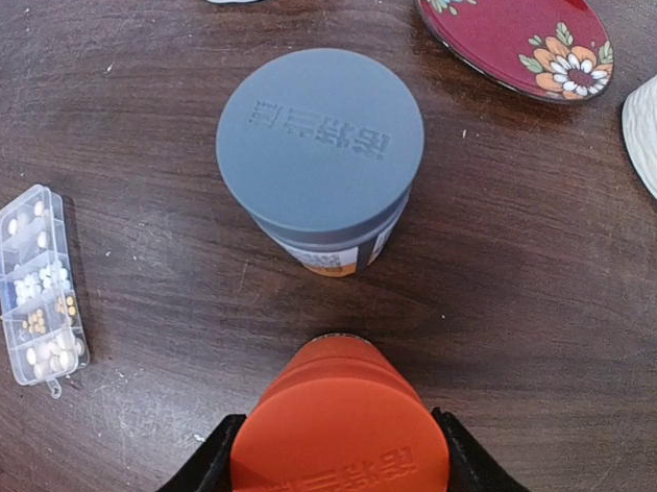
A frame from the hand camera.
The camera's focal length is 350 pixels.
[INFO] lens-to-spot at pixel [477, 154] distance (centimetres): 18.9
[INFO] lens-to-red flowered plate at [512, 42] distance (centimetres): 19.4
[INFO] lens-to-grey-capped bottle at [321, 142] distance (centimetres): 8.0
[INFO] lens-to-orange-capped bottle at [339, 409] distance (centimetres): 7.0
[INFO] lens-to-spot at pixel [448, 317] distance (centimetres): 17.6
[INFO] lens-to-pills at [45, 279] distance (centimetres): 18.9
